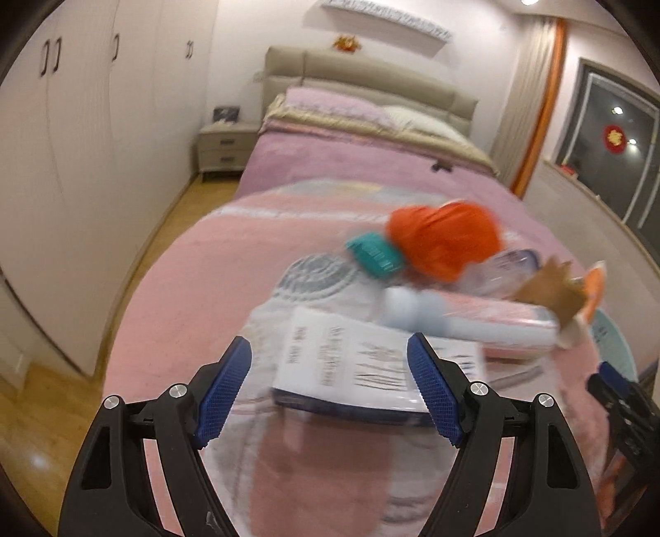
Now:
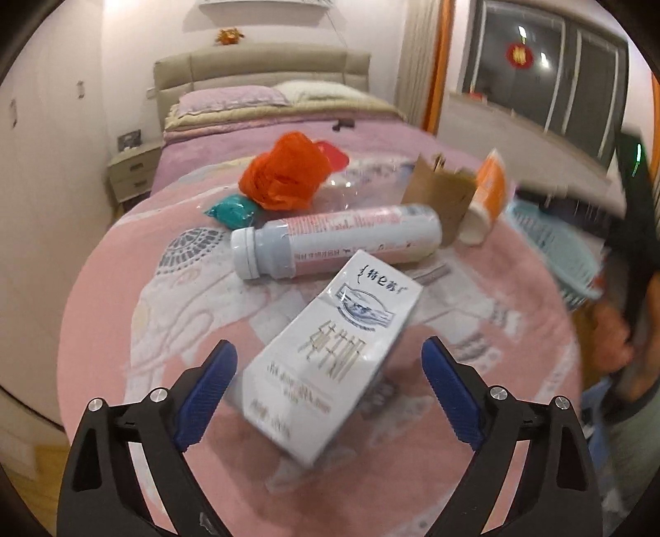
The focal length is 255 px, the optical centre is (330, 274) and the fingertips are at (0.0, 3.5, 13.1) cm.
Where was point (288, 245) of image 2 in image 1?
[446, 324]
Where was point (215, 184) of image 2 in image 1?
[340, 207]
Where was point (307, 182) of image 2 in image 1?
[467, 258]
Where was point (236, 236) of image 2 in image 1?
[398, 297]
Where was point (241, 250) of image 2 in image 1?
[400, 315]
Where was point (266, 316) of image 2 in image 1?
[399, 382]
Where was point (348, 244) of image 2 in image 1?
[493, 338]
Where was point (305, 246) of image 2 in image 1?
[462, 331]
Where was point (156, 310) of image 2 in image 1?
[272, 341]
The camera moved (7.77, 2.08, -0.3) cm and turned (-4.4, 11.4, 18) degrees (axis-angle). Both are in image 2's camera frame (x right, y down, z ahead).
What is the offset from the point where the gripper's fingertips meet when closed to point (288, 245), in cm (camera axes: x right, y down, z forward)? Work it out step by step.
Match in image 1: (446, 324)
Lens distortion: too large to triangulate
Depth: about 16.8 cm
Right of the camera = (x - centre x) * depth / focal length = (288 - 330) * 16.8 / 255 = -2.8 cm
Down from the camera = (y - centre y) * depth / focal length = (245 - 274) * 16.8 / 255 = -1.9 cm
Offset = (right, down, depth) - fingertips = (-2.8, -1.9, 16.8) - (0.0, 3.5, 13.1) = (-2.8, -5.4, 3.7) cm
Between the fingers? no
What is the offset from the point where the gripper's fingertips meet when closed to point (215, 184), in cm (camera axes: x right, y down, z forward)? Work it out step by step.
Match in image 1: (340, 207)
Lens distortion: too large to triangulate
Depth: about 28.8 cm
Right of the camera: about -14.6 cm
Down from the camera: about -11.4 cm
Offset = (right, down, depth) - fingertips = (-14.6, -11.4, 28.8) - (0.0, 3.5, 13.1) = (-14.6, -14.9, 15.7) cm
Between the fingers? no
